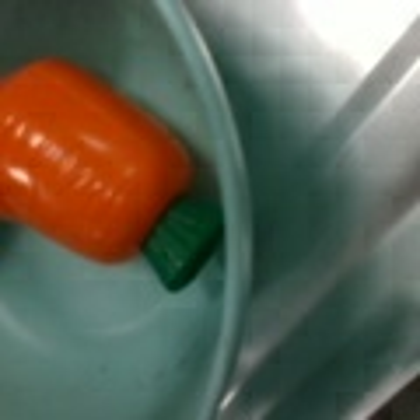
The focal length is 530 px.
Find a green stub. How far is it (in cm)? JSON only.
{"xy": [183, 243], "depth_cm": 10.5}
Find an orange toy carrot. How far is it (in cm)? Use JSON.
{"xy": [89, 159], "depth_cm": 10.4}
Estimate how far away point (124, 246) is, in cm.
10.7
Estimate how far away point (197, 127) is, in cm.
11.9
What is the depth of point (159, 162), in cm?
10.5
